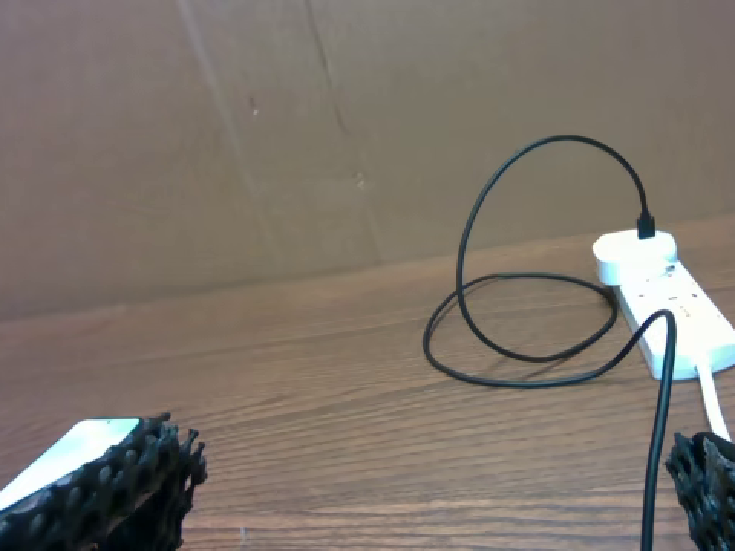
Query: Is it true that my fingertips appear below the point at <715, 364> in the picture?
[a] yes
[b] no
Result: a
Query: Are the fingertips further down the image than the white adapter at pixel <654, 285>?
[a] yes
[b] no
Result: a
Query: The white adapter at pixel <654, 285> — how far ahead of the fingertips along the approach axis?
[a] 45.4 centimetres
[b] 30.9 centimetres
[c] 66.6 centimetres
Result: b
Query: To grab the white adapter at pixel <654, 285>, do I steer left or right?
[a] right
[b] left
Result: a
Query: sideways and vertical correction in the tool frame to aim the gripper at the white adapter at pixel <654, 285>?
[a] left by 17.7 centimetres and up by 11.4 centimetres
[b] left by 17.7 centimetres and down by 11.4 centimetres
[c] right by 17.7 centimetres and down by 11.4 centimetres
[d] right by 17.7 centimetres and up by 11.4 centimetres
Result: c
